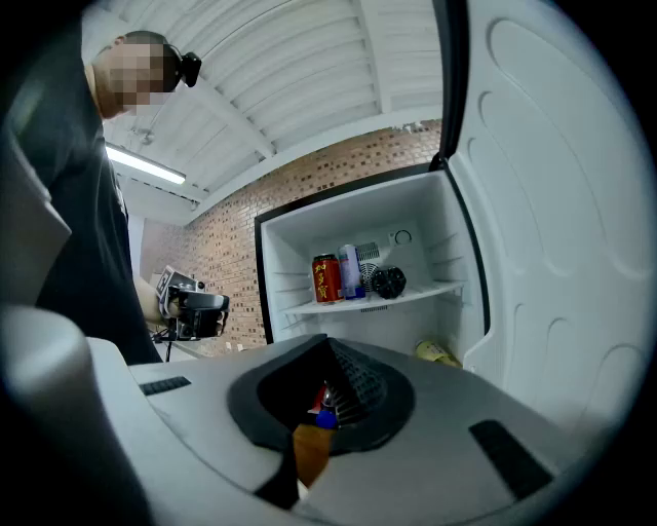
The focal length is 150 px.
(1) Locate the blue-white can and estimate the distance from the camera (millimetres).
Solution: (x=351, y=270), 386 mm
